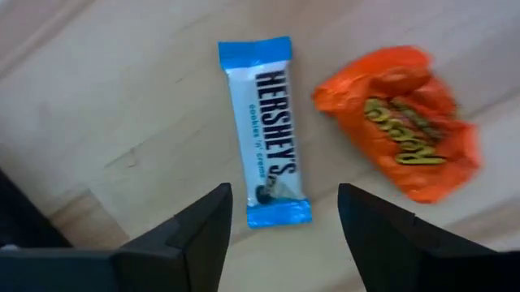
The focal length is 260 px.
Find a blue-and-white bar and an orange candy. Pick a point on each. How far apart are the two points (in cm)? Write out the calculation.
Blue-and-white bar: pixel (266, 132), depth ≈ 12.8 cm
Orange candy: pixel (403, 129), depth ≈ 12.0 cm
Offset in the image plane ≈ 6.2 cm
Depth offset = 12.8 - 12.0 = 0.8 cm
Total distance = √(offset in the image plane² + depth offset²) = √(6.2² + 0.8²) = 6.3 cm
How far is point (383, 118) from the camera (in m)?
0.119
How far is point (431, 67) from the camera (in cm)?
12.7
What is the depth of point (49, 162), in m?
0.143
